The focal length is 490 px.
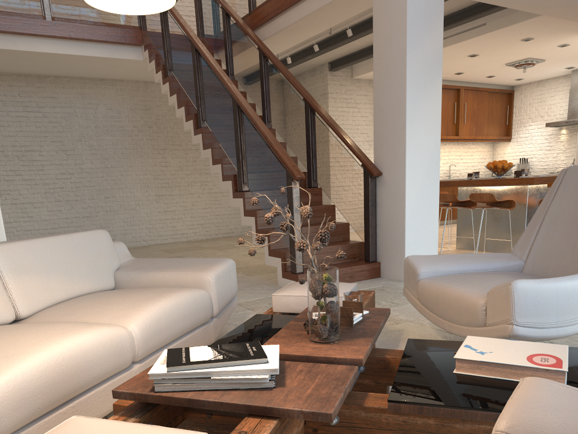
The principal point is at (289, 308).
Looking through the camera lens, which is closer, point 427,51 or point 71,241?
point 71,241

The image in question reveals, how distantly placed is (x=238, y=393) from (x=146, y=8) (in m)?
1.20

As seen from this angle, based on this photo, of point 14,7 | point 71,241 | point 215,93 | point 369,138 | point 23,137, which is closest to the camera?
point 71,241

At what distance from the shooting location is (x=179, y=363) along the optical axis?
1.50 metres

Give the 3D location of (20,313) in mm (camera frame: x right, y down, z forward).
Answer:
(-1344, 23, 2464)

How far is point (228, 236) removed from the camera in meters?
10.1

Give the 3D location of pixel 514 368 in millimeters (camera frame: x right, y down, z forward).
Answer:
(700, 186, 1527)

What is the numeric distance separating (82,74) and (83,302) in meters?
6.95

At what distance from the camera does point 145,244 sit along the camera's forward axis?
9215mm

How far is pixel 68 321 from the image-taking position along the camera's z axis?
2370mm

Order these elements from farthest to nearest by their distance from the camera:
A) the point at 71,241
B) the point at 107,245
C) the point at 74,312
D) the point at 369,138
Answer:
the point at 369,138
the point at 107,245
the point at 71,241
the point at 74,312

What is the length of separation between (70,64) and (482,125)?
802 centimetres

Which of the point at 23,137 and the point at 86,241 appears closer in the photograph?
the point at 86,241

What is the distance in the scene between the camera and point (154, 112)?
29.1 ft

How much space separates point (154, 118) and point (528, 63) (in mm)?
6513

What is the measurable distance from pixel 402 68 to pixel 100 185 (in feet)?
19.9

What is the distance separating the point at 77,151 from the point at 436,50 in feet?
20.6

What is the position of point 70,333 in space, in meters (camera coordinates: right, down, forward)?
(-0.88, 0.10, 1.98)

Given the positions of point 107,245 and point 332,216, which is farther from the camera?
point 332,216

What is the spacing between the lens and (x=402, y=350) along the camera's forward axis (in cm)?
197

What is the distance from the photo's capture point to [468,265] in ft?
9.50

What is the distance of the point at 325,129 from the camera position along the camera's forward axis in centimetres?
535

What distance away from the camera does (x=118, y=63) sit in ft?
24.3
